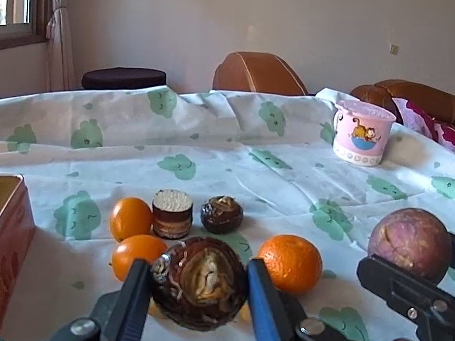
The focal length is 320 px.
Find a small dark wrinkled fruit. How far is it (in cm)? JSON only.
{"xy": [199, 287], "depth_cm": 10.3}
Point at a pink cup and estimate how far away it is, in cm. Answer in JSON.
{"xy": [362, 125], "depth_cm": 41.3}
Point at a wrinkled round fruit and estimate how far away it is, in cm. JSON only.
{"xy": [411, 236], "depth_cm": 12.0}
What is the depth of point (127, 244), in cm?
19.8
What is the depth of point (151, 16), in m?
2.201
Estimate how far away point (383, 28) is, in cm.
218.1
